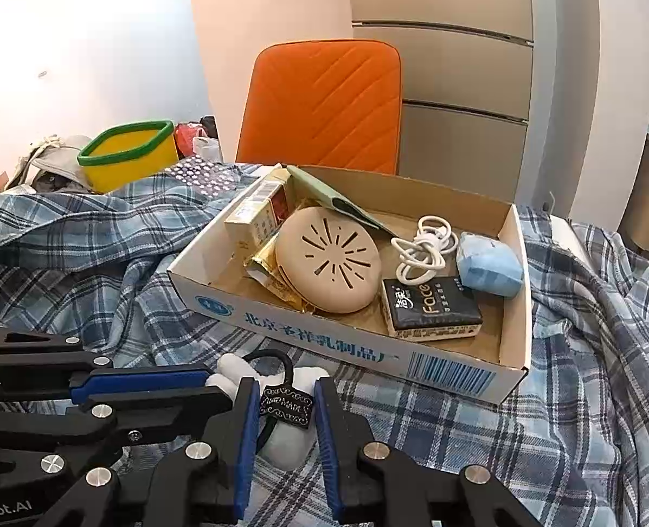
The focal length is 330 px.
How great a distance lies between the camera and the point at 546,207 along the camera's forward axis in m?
1.163

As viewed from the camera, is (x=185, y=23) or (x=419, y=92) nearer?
(x=419, y=92)

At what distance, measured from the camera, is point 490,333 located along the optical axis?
211 millimetres

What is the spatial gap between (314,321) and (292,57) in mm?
598

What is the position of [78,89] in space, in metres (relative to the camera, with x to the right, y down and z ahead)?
(-1.783, -1.410, 1.763)

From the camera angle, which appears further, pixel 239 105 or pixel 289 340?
pixel 239 105

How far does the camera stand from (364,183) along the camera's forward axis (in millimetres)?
320

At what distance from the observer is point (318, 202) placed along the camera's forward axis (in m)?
0.254

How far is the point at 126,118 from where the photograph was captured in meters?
2.306

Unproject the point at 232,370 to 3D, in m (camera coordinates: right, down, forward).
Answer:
(-0.036, 0.042, 0.124)

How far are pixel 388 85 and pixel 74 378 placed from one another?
568mm

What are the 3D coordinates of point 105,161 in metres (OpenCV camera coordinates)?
(-0.273, -0.140, 0.346)

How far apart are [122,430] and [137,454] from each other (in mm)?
85

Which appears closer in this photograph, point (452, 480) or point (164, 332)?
point (452, 480)

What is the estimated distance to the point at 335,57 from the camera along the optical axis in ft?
1.745

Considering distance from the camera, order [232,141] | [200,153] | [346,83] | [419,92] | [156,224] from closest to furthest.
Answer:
1. [156,224]
2. [346,83]
3. [419,92]
4. [232,141]
5. [200,153]

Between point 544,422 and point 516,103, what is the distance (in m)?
0.919

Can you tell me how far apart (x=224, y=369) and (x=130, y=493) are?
0.239 feet

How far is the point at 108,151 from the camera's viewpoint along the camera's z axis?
41.1 cm

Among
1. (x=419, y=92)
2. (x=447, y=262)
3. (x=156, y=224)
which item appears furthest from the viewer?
(x=419, y=92)

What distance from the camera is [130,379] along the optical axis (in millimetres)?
103

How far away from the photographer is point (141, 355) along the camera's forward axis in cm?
20.1

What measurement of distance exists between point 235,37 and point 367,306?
5.403 feet
